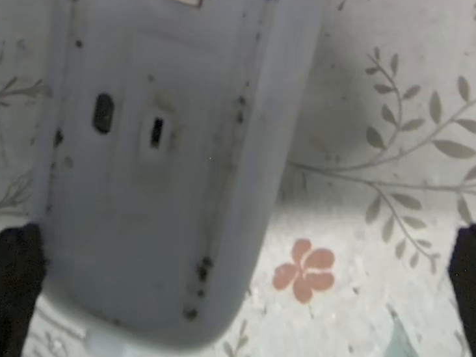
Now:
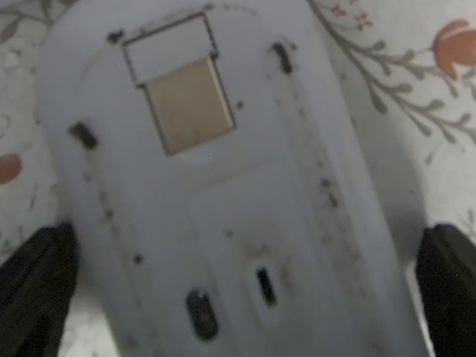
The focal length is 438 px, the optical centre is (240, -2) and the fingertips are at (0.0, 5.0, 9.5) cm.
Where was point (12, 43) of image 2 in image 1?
out of view
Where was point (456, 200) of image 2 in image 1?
[364, 40]
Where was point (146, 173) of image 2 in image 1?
out of view
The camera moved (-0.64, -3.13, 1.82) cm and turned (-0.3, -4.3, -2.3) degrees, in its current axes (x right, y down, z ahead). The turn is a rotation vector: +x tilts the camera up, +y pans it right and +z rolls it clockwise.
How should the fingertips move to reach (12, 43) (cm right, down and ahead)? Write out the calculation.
Same point in image 1: out of view, so can't triangulate
Depth ≈ 9.5 cm
Right of the camera = (x - centre x) · depth / focal length = (12 - 240) · 9.5 / 438 = -4.9 cm
Down from the camera = (y - centre y) · depth / focal length = (43 - (-2)) · 9.5 / 438 = 1.0 cm
Offset = (right, down, depth) - fingertips = (-4.9, 1.0, 9.5) - (0.0, 5.0, 9.5) = (-4.9, -4.0, 0.0) cm
Would the fingertips close on that exact spot? no
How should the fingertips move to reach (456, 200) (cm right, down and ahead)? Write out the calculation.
Same point in image 1: (364, 40)
Lens distortion: small
With the camera's turn undone = (364, 40) rotated by (0.3, 4.3, 2.3) degrees = (398, 44)
Parallax in y = 44 - 200 = -156 px
Pixels from centre = 44 - (-2) = 46 px
Depth = (focal length · move down - pixels from centre · move ahead) / parallax = (438 · (-3.13) - 46 · 1.82) / (-156) = (-1370.94 - 83.72) / (-156) = -1454.66 / (-156) = 9.3 cm
Right of the camera ≈ 4.6 cm
Down from the camera ≈ 4.0 cm
Offset = (right, down, depth) - fingertips = (4.6, 4.0, 9.3) - (0.0, 5.0, 9.5) = (4.6, -1.0, -0.2) cm
Would the fingertips close on that exact spot? maybe
